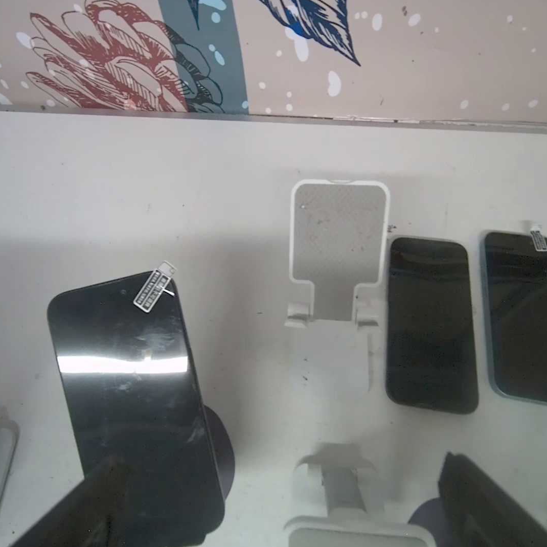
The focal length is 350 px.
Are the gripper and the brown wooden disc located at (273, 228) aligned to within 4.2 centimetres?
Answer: I can't find the brown wooden disc in this picture.
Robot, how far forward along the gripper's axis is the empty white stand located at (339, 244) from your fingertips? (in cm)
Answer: Still 16 centimetres.
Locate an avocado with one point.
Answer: There isn't an avocado in this view.
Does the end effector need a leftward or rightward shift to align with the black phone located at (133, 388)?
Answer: I'm going with left.
